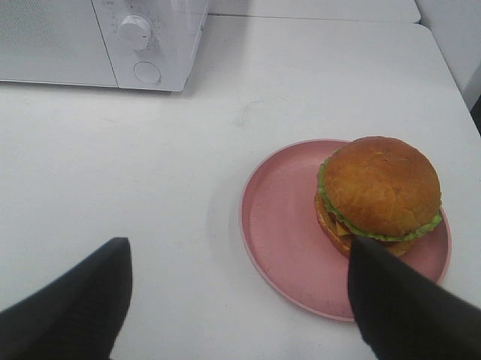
Q: If the end effector travels 10 centimetres straight along where it's pointed, does it stop short of the burger @ (379, 187)?
A: Yes.
Q: If the end effector travels 40 centimetres straight along where it's pointed, does it stop short of the pink plate @ (278, 217)?
A: No.
Q: Is the gripper to the left of the pink plate @ (278, 217) in the image?
A: Yes.
Q: How big is the sideways gap from the hand to the burger @ (379, 187), and which way? Answer in centimeters.
A: 12 centimetres to the right.
